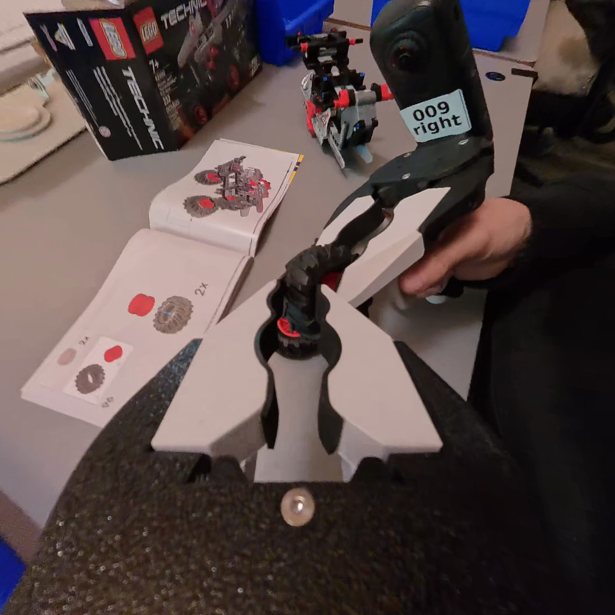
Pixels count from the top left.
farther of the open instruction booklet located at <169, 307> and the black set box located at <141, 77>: black set box
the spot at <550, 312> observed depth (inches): 9.4
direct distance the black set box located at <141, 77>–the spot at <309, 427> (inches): 16.3
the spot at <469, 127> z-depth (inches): 7.6
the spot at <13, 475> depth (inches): 7.6
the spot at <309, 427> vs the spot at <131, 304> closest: spot at <309, 427>
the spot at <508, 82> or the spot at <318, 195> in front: spot at <318, 195>
